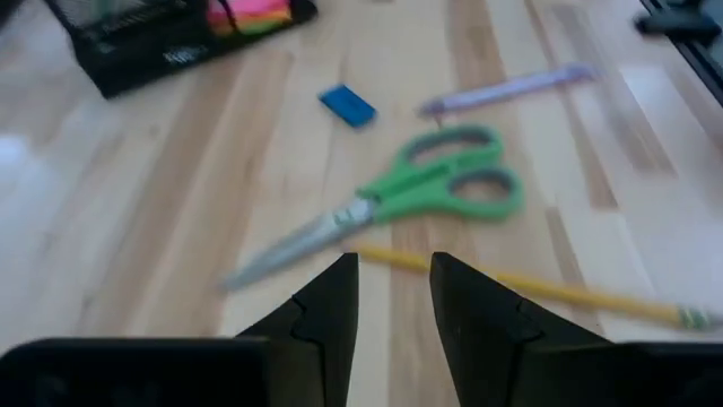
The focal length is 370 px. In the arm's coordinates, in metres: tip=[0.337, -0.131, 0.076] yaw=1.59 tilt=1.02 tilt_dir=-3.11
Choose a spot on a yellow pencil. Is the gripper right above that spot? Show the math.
Yellow pencil: at (686, 317)
Spot straight below the gripper: (389, 355)
Error right in the image ≈ 0.144 m
Error up in the image ≈ 0.014 m
Image right, in the arm's axes = (cos(yaw), sin(yaw)) = (cos(1.59), sin(1.59)) = (-0.019, 1.000)
Image up, in the arm's axes = (-sin(yaw), cos(yaw)) = (-1.000, -0.019)
Move = error right * image right + error up * image up = 0.144 * (-0.019, 1.000) + 0.014 * (-1.000, -0.019) = (-0.017, 0.144) m
Target = tip + move = (0.337, -0.131) + (-0.017, 0.144) = (0.320, 0.013) m
Distance to move = sqrt((-0.017)^2 + 0.144^2) = 0.145 m
Lined up (within 0.02 m)? 0.145 >= 0.02, so no
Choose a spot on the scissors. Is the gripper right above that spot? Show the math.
Scissors: at (415, 190)
Spot straight below the gripper: (389, 355)
Error right in the image ≈ 0.019 m
Error up in the image ≈ 0.094 m
Image right, in the arm's axes = (cos(yaw), sin(yaw)) = (cos(1.59), sin(1.59)) = (-0.019, 1.000)
Image up, in the arm's axes = (-sin(yaw), cos(yaw)) = (-1.000, -0.019)
Move = error right * image right + error up * image up = 0.019 * (-0.019, 1.000) + 0.094 * (-1.000, -0.019) = (-0.094, 0.017) m
Target = tip + move = (0.337, -0.131) + (-0.094, 0.017) = (0.243, -0.114) m
Distance to move = sqrt((-0.094)^2 + 0.017^2) = 0.096 m
Lined up (within 0.02 m)? 0.096 >= 0.02, so no
